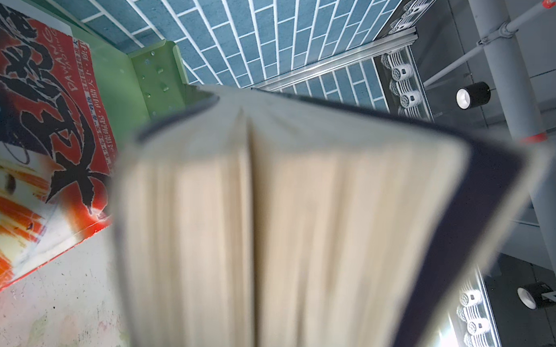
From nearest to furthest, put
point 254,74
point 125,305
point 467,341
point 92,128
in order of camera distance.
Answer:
point 125,305 < point 92,128 < point 254,74 < point 467,341

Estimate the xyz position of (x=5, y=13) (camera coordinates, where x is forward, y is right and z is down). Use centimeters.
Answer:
(14.5, -16.5, -9.1)

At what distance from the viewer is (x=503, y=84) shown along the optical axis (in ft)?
6.875

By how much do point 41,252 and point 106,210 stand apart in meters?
0.065

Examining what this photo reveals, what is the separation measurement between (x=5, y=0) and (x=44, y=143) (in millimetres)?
83

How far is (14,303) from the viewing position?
1.288 ft

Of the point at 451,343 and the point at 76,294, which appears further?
the point at 451,343

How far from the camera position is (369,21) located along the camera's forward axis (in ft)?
2.251

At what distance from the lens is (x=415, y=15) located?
749 mm

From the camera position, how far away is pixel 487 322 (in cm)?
83.0

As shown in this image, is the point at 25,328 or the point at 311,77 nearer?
the point at 25,328

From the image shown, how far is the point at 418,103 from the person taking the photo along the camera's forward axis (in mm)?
850

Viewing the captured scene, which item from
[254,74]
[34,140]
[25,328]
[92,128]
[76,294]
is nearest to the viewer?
[34,140]

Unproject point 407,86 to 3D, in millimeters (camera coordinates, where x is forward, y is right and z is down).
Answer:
(852, 374, -239)

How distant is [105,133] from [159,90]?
0.835ft

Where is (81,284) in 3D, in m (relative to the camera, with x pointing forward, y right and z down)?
(0.533, -0.425, 0.224)

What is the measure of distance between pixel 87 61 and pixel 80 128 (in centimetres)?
6.4

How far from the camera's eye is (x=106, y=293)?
0.597 meters

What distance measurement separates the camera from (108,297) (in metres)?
0.602

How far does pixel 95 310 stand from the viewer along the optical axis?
1.807ft

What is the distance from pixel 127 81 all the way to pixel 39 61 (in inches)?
10.45

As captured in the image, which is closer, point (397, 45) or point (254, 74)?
point (254, 74)

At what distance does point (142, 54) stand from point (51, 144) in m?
0.338
